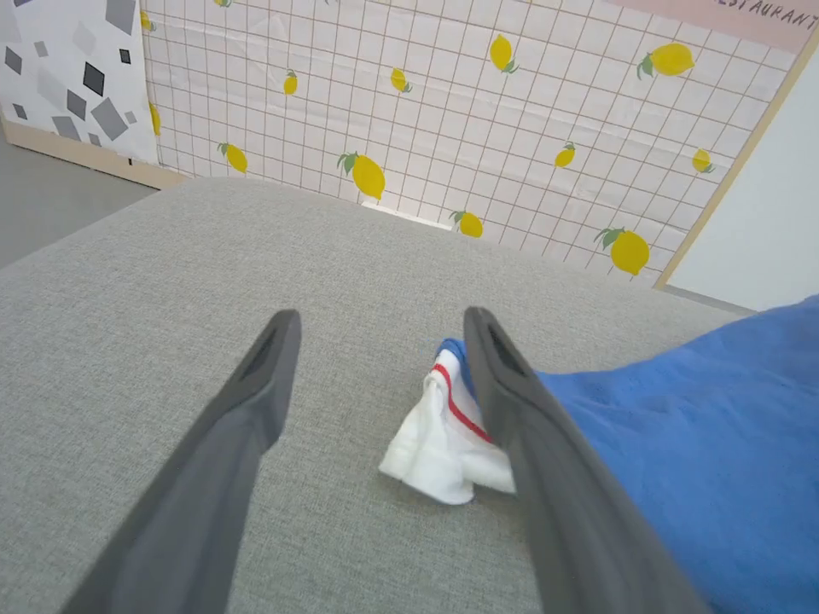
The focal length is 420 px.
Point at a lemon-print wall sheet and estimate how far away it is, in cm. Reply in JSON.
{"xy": [540, 122], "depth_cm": 79.5}
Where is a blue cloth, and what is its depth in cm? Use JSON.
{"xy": [748, 429], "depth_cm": 22.0}
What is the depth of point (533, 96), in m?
0.78
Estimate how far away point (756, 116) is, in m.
0.69
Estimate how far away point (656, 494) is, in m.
0.19
